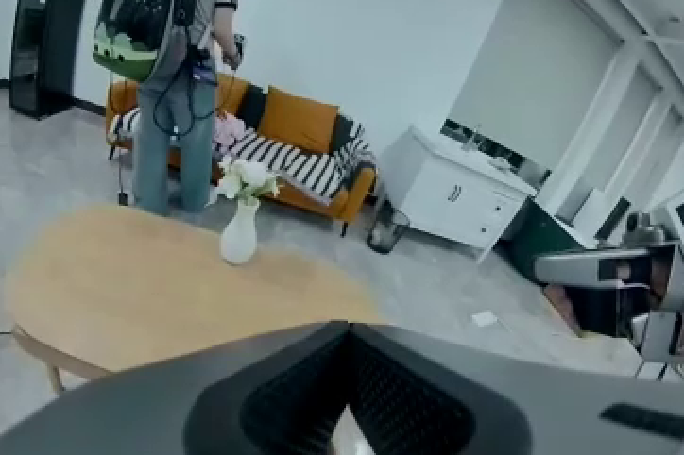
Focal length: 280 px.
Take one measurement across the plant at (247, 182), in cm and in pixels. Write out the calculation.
Physical span ≈ 14.7 cm
Opposite edges: (221, 178), (277, 188)
Apparent span = √((277 - 221)² + (188 - 178)²) = 57 px
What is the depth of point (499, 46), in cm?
211.7
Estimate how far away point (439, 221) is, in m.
2.125
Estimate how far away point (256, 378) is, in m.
0.063
